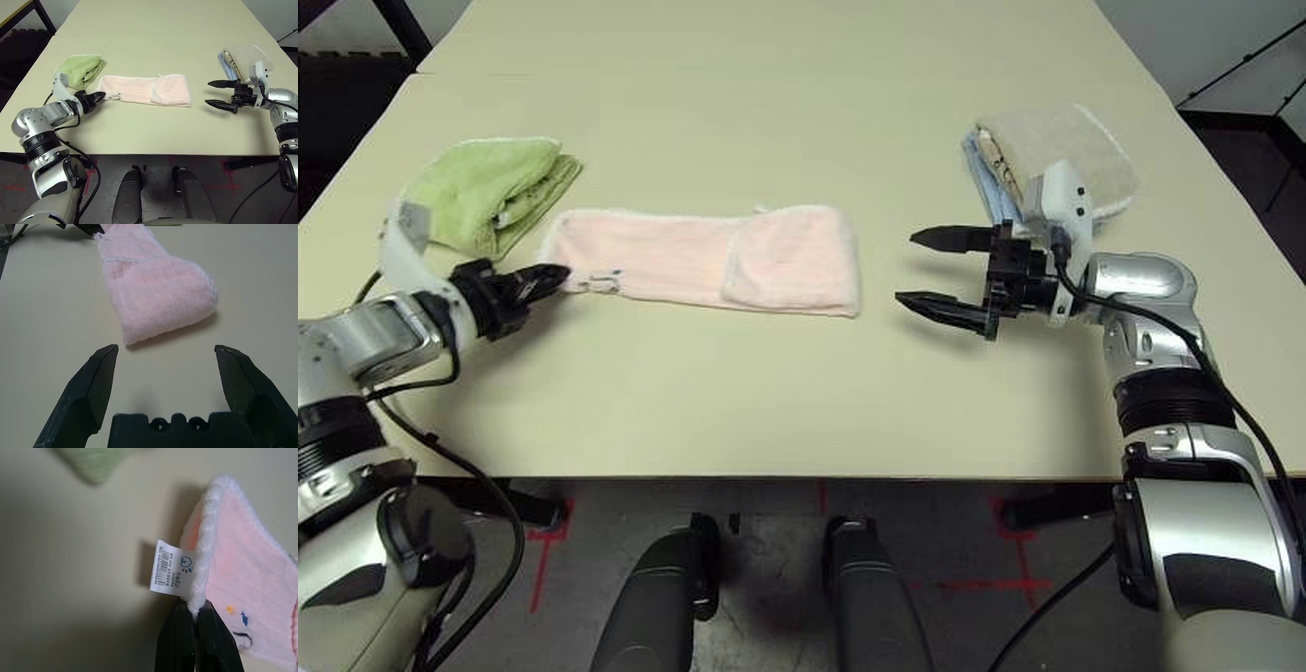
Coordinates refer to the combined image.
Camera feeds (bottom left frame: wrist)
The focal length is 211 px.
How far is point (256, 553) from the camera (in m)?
0.189
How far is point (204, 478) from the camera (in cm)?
17.4
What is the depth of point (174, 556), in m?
0.122
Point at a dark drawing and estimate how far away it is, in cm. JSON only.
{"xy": [241, 636], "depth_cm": 16.8}
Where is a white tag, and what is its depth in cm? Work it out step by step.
Location: (173, 567)
Opposite edges: (168, 593), (176, 548)
Size in pixels = √((176 − 168)² + (593 − 548)²) = 46 px
Physical size ≈ 2.7 cm
Distance = focal length × physical size / size in pixels = 211 × 2.7 / 46 = 12.4 cm
